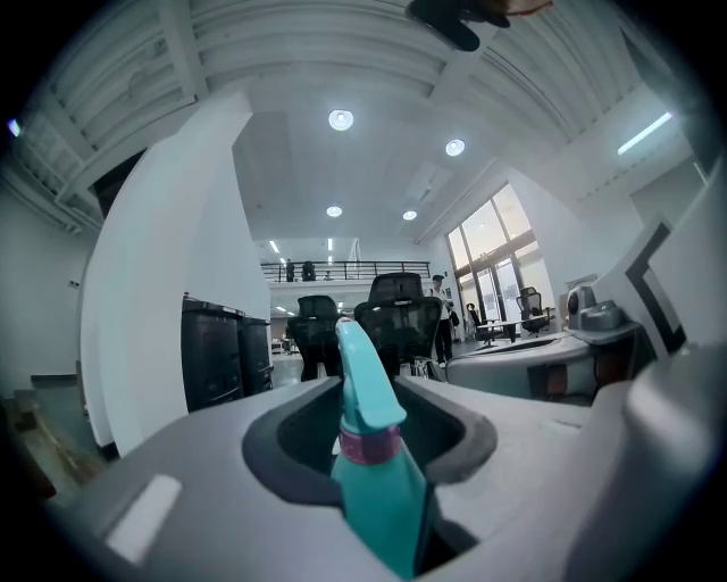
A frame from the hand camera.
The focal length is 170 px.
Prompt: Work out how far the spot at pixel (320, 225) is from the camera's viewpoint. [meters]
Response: approx. 6.21m

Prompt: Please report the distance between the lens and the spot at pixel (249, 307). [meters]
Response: approx. 2.49m

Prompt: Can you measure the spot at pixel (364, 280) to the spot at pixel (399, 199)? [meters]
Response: approx. 2.98m

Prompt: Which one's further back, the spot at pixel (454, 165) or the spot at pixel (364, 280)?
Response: the spot at pixel (364, 280)

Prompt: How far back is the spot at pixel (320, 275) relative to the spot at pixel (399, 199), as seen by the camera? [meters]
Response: approx. 1.30m

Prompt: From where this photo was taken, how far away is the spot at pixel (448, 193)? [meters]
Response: approx. 4.77m

